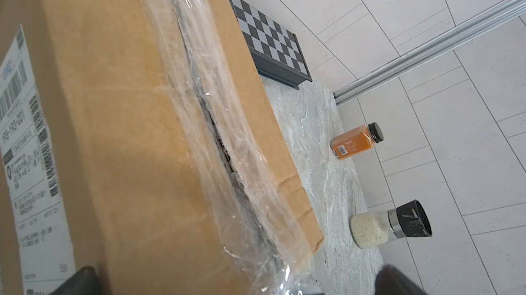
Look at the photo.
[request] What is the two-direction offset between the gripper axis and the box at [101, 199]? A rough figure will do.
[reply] 4 centimetres left / 2 centimetres up
